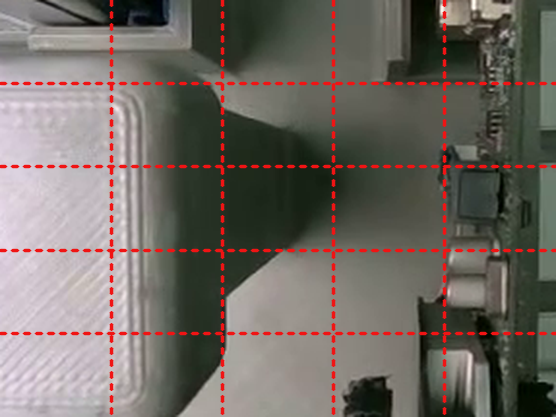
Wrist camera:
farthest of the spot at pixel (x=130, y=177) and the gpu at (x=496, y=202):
gpu at (x=496, y=202)
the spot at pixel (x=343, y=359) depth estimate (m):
0.198
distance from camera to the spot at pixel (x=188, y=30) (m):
0.157
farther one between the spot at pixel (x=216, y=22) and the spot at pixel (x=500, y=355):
spot at pixel (x=216, y=22)
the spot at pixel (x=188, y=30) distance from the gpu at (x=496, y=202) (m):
0.072
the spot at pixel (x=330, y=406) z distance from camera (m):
0.199
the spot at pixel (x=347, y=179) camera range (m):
0.194
